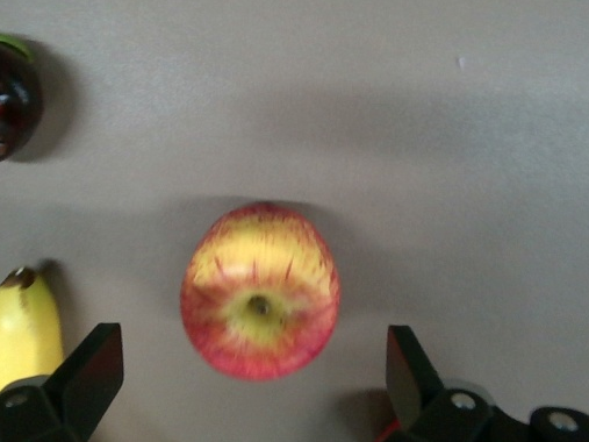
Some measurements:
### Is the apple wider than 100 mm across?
nope

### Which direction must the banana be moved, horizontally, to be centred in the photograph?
right

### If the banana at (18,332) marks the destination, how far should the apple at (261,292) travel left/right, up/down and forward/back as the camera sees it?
121 mm left, 29 mm down, 36 mm forward

